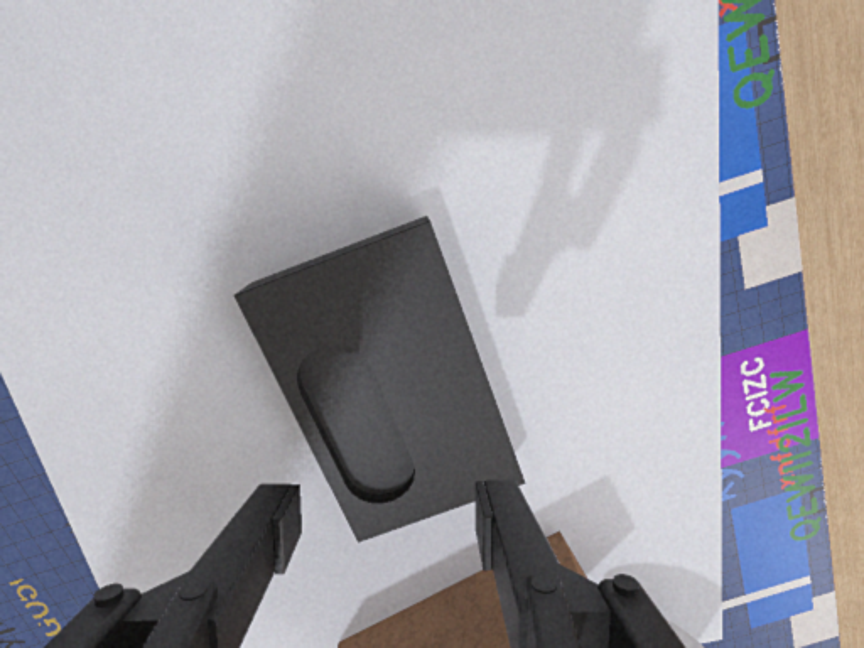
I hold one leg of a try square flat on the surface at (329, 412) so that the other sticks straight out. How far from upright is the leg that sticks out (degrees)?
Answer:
0
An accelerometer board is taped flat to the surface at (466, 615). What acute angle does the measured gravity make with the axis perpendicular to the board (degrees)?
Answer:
90
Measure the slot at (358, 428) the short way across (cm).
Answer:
2.9
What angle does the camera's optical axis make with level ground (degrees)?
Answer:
73
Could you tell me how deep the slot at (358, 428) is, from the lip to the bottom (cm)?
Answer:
0.7
